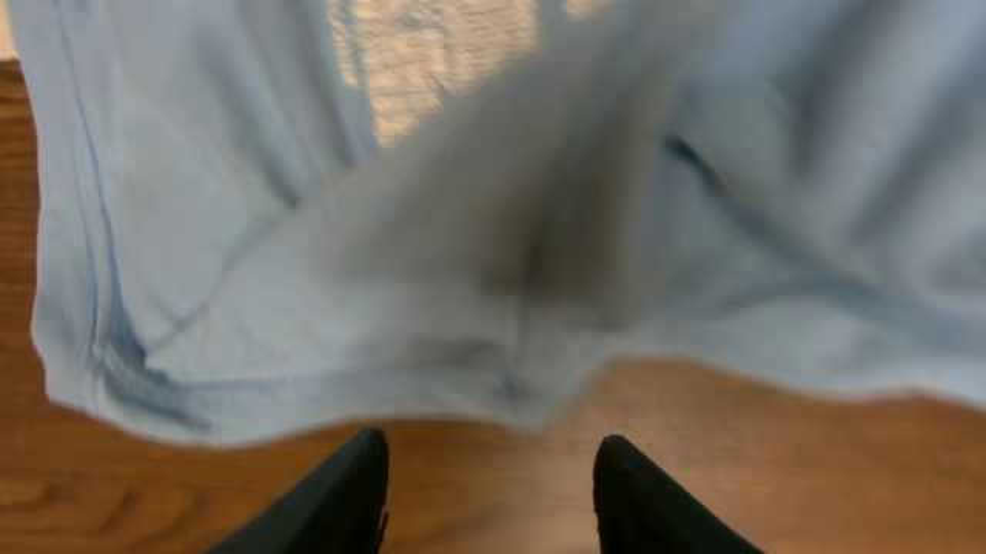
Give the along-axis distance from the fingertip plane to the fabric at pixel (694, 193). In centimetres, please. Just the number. 5.8
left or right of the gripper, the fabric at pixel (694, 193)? right
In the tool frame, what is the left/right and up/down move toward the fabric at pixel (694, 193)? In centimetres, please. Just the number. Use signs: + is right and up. (5.3, 3.4)
